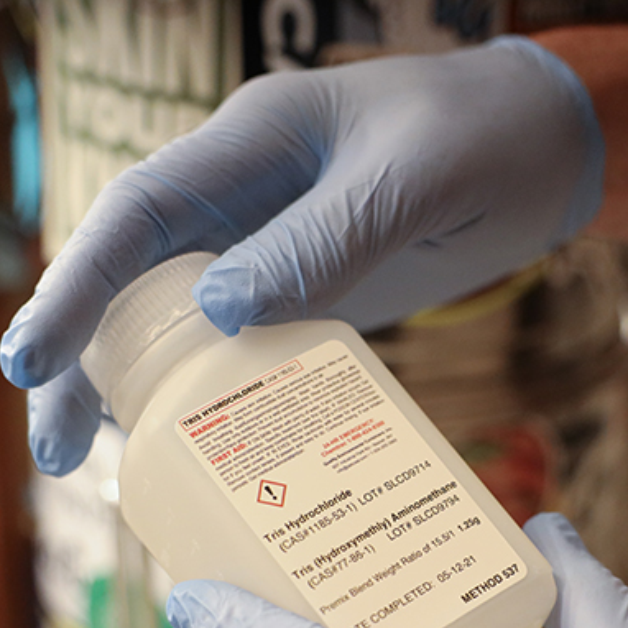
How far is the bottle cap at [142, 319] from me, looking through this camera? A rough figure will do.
Maybe 39 cm.
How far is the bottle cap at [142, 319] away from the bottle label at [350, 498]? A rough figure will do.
Close to 7 cm.
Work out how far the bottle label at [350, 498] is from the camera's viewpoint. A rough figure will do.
I'd say 36 cm.
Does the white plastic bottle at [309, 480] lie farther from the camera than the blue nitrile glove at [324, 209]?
No.
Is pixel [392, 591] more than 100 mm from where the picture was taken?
Yes.
